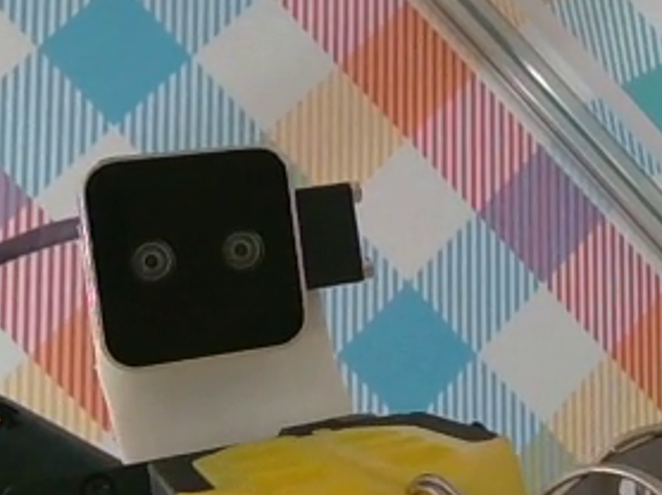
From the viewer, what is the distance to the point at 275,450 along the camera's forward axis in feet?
0.499

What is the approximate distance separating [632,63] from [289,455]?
642mm

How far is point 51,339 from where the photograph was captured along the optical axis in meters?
0.742

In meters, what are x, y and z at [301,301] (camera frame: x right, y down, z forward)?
(-0.006, 0.011, 0.191)

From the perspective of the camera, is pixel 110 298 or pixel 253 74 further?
pixel 253 74

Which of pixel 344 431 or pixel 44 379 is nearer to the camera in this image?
pixel 344 431

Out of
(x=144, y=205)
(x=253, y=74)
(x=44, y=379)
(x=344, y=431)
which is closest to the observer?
(x=344, y=431)

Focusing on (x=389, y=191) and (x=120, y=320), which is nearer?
(x=120, y=320)

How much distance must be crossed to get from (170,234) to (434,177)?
2.108 ft

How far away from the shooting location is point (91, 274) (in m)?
0.180

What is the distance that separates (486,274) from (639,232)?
0.489 ft

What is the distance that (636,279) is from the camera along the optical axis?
33.10 inches

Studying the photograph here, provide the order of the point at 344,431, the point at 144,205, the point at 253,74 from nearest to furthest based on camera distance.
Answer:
1. the point at 344,431
2. the point at 144,205
3. the point at 253,74

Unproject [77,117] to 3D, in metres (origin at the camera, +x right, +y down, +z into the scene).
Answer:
(-0.204, -0.104, 0.762)

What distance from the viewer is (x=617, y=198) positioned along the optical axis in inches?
32.57

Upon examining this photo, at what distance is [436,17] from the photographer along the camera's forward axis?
32.36 inches

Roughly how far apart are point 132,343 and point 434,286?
0.637 meters

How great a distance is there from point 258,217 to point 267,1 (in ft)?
2.107

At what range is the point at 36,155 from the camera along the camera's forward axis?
753 millimetres

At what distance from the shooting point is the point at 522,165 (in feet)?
2.720

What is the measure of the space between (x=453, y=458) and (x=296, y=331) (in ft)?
0.220

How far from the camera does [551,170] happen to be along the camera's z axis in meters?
0.833

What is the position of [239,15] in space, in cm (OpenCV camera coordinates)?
(-7.7, -19.5, 79.3)
